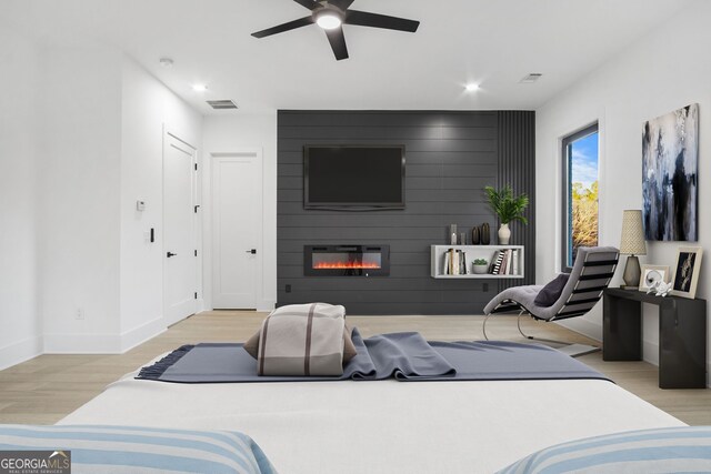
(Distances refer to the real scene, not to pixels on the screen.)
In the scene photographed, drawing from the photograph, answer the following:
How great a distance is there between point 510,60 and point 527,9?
1.06 metres

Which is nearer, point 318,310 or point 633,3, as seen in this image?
point 318,310

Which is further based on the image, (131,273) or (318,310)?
(131,273)

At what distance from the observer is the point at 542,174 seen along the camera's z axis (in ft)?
20.1

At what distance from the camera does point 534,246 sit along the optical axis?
6.36 meters

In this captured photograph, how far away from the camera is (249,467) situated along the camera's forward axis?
72cm

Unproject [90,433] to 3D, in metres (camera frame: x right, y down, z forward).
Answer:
(-0.38, 0.28, 0.68)

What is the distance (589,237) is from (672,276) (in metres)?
1.64

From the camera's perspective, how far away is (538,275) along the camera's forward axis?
20.5ft

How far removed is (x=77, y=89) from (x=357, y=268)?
372 centimetres

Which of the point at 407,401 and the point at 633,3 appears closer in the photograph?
the point at 407,401

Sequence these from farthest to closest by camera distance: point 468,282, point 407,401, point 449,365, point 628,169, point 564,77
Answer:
point 468,282 → point 564,77 → point 628,169 → point 449,365 → point 407,401

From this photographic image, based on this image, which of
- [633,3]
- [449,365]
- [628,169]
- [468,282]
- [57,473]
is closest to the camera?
[57,473]

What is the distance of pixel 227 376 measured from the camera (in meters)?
1.54

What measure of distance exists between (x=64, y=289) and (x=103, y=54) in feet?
6.94

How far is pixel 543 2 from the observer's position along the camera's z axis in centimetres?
341

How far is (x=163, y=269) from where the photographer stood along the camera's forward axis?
5.18 m

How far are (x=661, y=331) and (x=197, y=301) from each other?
17.4ft

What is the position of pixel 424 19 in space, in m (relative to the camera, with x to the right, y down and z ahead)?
(0.55, -1.71, 3.69)

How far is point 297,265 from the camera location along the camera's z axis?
6.34 meters

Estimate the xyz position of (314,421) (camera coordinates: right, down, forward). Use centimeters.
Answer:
(-10, 46, 116)

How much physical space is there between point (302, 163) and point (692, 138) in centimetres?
433

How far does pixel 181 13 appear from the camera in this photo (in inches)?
142
